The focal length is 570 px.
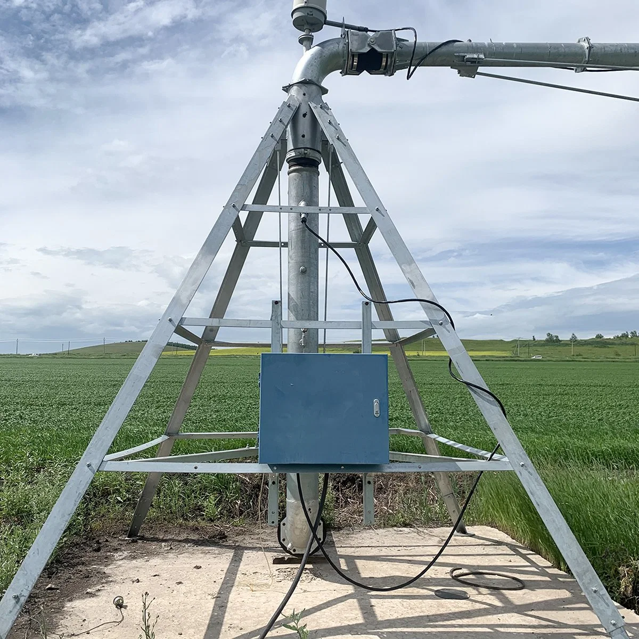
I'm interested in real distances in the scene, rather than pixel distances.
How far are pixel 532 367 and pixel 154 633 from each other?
48.5 meters

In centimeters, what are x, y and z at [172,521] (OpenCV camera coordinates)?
(-120, 165, 468)

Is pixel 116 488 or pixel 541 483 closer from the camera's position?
pixel 541 483

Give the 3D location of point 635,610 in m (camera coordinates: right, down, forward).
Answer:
(1.90, 1.75, 3.45)

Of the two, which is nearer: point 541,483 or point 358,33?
point 541,483

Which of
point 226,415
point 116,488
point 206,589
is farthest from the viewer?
point 226,415

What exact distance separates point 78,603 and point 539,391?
23.0m

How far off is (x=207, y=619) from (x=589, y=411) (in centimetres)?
1573

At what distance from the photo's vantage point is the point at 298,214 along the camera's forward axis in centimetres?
350

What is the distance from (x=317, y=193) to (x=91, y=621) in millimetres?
2712

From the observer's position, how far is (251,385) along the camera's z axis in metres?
24.9

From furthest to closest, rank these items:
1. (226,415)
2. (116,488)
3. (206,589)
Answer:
(226,415) > (116,488) > (206,589)

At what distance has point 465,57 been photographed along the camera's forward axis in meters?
3.57

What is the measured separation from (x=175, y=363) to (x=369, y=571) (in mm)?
47751

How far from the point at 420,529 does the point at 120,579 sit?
7.47 ft

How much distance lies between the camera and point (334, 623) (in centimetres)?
290

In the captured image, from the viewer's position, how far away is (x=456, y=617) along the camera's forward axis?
9.90ft

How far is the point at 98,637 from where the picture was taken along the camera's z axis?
2.75 meters

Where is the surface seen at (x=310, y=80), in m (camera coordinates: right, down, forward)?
(-0.05, -1.43, 3.42)

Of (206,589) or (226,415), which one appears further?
(226,415)

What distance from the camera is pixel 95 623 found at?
2895 millimetres

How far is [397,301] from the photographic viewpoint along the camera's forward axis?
2.96 metres

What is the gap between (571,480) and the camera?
445cm
